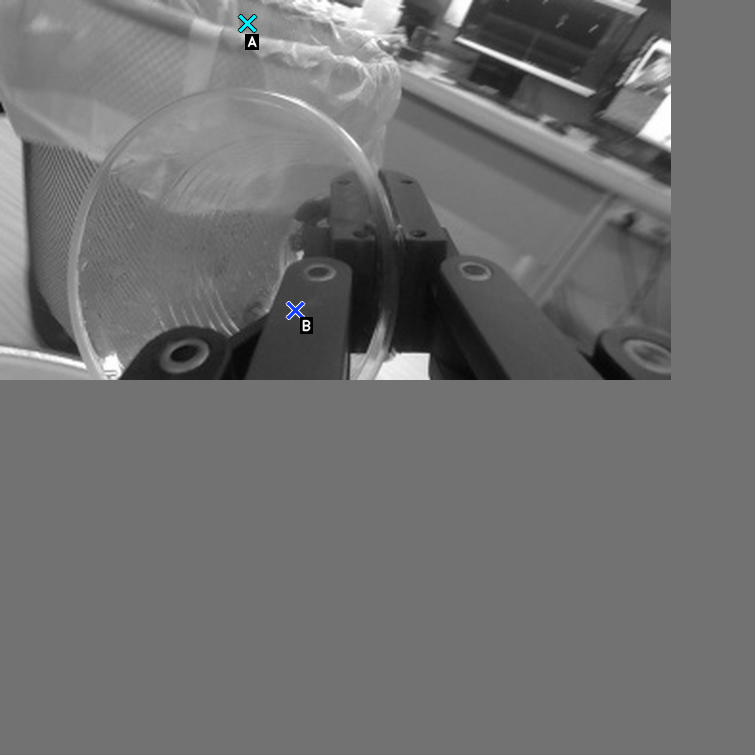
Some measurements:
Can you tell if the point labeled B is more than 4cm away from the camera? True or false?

true

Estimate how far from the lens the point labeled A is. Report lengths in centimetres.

approx. 35.8cm

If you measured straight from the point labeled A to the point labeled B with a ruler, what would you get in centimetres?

approx. 34.6cm

